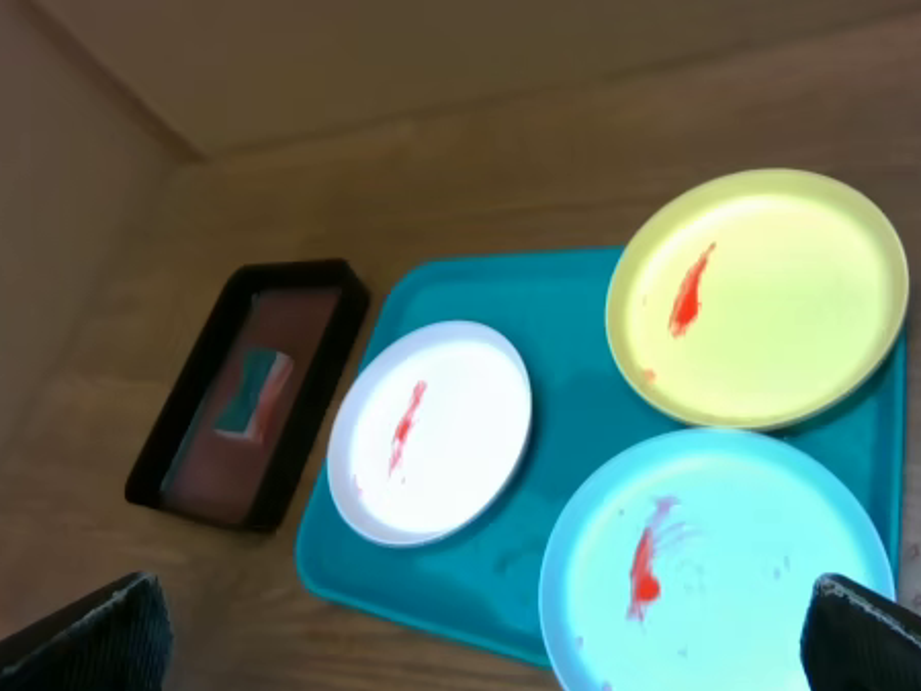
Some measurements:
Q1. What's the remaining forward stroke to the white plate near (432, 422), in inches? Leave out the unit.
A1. 15.7

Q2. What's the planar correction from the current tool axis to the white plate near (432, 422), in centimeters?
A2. 4.4 left; 19.4 down

